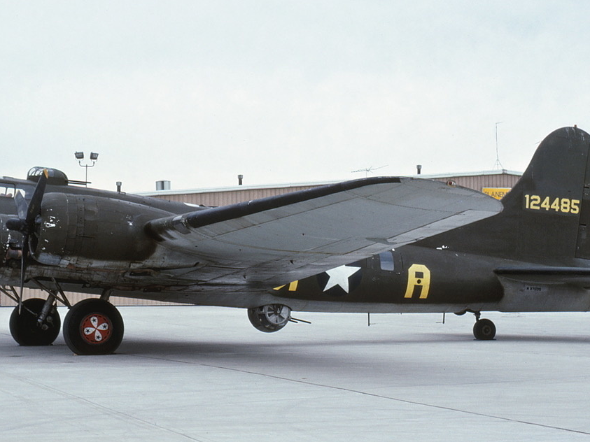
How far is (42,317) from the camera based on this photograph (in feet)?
41.7

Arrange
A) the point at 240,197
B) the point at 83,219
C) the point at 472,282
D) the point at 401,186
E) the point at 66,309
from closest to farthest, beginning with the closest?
the point at 401,186 < the point at 83,219 < the point at 472,282 < the point at 66,309 < the point at 240,197

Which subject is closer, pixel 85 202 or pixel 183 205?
pixel 85 202

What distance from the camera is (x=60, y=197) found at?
11133 millimetres

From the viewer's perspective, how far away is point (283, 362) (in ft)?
37.0

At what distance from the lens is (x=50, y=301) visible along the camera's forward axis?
13.0 metres

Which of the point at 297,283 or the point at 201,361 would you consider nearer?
the point at 201,361

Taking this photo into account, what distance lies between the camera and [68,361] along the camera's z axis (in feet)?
35.5

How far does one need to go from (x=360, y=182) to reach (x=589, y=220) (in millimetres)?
11060

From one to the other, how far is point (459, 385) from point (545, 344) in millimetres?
8263

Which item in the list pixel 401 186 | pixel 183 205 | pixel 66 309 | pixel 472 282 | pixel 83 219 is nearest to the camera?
pixel 401 186

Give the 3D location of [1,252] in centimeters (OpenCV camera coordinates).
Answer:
(-441, 48, 1118)

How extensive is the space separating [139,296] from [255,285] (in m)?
2.13

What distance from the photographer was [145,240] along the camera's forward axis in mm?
11479

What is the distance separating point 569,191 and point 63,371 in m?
12.8

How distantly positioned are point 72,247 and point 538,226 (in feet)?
35.9

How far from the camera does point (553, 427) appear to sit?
6.06 m

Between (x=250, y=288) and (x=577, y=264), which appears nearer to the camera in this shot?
(x=250, y=288)

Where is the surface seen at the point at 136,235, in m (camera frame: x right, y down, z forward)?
(-2.40, 0.22, 11.41)

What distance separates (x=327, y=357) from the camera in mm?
12360

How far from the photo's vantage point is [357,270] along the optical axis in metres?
14.9

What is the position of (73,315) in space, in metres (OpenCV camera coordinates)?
(-3.46, 1.47, 11.73)

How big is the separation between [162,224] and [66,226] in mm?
1385
